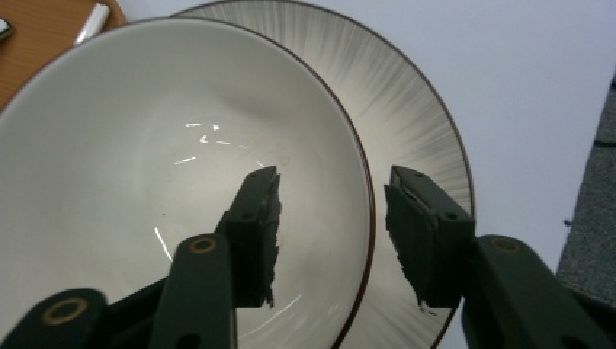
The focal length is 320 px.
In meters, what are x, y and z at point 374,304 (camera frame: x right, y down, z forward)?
(0.029, 0.056, 0.135)

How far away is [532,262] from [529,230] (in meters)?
0.109

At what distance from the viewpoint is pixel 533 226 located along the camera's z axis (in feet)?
0.495

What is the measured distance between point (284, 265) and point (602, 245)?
3.275ft

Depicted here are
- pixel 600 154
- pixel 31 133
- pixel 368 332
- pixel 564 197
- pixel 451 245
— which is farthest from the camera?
pixel 600 154

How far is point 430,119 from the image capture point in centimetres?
13.4

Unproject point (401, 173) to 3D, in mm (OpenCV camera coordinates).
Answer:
(29, 0, 96)

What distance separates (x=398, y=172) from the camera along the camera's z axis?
9.7 centimetres

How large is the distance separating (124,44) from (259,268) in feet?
0.266

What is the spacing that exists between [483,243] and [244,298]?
0.181ft

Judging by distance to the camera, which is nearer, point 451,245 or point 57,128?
point 451,245

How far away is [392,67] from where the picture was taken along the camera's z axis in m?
0.138

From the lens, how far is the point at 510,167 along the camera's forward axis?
0.512 ft

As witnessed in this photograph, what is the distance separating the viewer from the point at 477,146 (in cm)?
15.8

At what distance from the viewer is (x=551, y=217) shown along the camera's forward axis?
0.151 metres

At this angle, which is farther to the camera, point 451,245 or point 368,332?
point 368,332

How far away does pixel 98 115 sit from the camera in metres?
0.115
